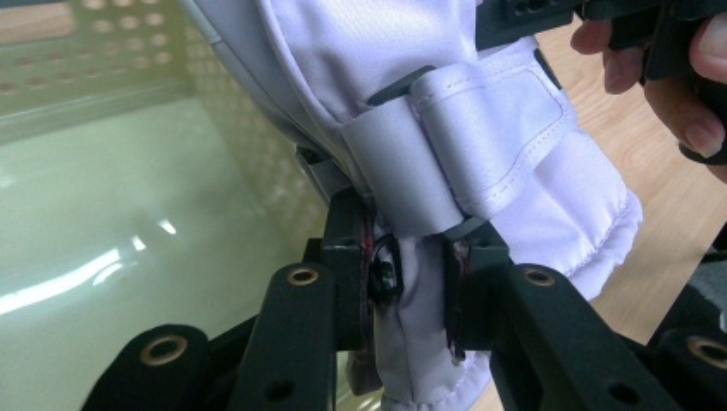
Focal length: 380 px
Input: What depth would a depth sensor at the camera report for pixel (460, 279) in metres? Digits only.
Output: 0.077
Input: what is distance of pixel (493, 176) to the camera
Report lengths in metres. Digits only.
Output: 0.077
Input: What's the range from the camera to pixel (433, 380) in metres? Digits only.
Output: 0.088
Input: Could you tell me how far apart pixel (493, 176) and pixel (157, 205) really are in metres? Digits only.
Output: 0.230
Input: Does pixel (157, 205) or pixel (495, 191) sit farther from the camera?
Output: pixel (157, 205)
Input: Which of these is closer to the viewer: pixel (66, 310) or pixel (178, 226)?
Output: pixel (66, 310)
